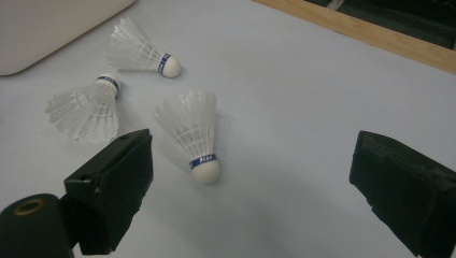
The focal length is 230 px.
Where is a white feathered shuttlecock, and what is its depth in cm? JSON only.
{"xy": [81, 110], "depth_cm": 23.5}
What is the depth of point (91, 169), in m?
0.063
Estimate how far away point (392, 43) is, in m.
0.389
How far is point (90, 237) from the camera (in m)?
0.064
